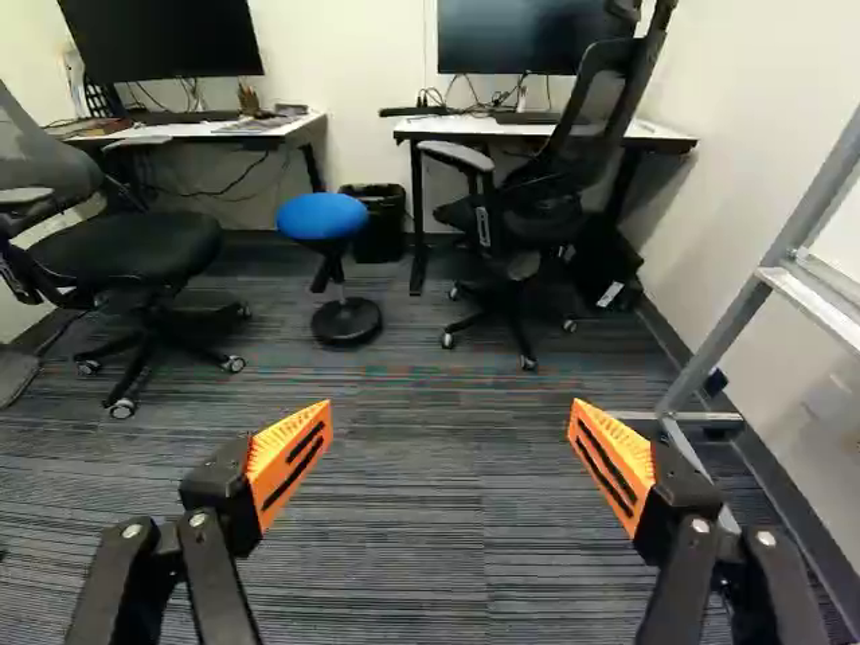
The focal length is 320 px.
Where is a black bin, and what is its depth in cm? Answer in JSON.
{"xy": [380, 222], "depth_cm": 183.2}
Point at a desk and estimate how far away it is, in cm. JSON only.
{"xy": [442, 128], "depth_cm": 133.2}
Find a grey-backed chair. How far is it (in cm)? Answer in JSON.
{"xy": [128, 253], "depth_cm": 98.0}
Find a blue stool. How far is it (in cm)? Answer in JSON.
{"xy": [323, 217], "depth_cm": 109.9}
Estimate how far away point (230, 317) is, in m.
1.562
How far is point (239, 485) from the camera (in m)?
0.113
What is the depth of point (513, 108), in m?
1.624
